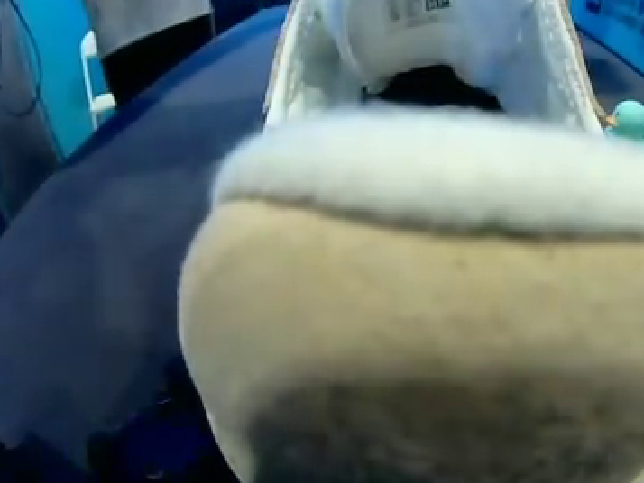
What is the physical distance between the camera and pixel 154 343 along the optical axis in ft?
0.538

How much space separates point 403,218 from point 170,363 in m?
0.148

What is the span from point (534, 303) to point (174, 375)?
5.99 inches

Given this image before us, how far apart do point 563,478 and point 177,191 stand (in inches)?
10.13

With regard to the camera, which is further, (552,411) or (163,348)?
(163,348)

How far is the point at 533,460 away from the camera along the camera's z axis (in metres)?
0.044

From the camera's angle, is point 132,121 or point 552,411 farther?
point 132,121

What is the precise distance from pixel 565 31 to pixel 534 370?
0.099 m

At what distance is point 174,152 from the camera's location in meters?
0.295

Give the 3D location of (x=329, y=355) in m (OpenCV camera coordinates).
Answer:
(0.000, 0.014, 0.046)

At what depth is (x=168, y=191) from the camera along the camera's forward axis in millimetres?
253

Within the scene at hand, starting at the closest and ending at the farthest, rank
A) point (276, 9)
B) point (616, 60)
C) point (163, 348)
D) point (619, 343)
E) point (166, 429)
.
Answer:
point (619, 343)
point (166, 429)
point (163, 348)
point (616, 60)
point (276, 9)

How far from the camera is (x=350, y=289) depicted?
4.5 cm

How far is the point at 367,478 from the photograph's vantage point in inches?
2.09

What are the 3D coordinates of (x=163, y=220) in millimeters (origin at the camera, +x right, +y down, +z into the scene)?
(-104, -10, 230)

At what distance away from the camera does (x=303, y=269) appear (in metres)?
0.047

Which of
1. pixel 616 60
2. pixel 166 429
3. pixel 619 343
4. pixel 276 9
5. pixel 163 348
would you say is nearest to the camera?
pixel 619 343

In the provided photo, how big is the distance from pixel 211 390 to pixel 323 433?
2.0 centimetres

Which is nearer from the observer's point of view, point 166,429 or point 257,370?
point 257,370

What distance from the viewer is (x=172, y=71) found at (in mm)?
497

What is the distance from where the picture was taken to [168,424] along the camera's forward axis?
0.437 feet

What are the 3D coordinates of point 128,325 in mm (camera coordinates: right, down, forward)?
(-101, 44, 174)
